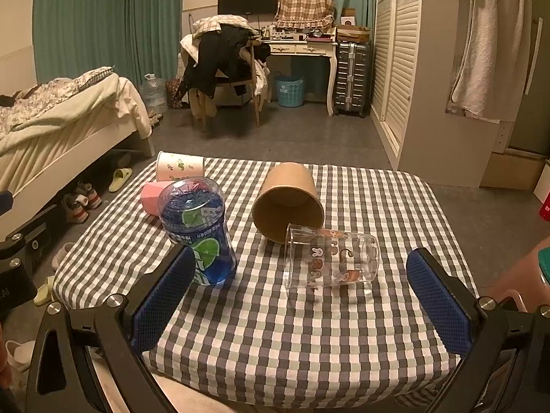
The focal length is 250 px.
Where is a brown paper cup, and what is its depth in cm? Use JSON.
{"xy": [288, 202], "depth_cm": 34.6}
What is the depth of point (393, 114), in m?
1.785
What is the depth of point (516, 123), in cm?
113.1
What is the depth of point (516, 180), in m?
1.306
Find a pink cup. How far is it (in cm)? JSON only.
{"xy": [152, 198], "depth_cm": 32.6}
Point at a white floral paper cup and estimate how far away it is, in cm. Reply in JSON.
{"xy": [181, 166], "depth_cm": 38.9}
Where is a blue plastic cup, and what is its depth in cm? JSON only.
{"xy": [197, 229], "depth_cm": 22.3}
